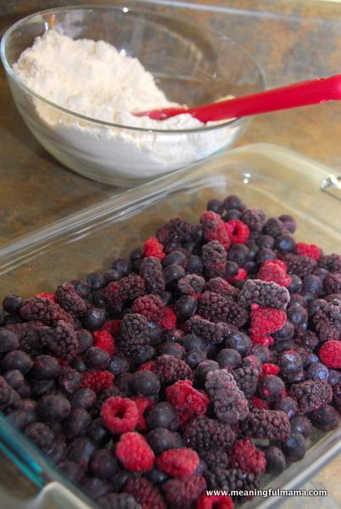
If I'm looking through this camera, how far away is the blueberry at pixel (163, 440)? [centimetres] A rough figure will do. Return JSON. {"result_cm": 39}
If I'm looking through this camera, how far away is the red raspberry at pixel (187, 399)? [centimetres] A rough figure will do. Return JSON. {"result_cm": 41}
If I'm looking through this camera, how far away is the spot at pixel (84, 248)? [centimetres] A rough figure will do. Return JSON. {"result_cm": 51}
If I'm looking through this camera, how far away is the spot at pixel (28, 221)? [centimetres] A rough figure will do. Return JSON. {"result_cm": 54}
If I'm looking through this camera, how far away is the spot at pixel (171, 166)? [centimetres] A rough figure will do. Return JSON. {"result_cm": 55}
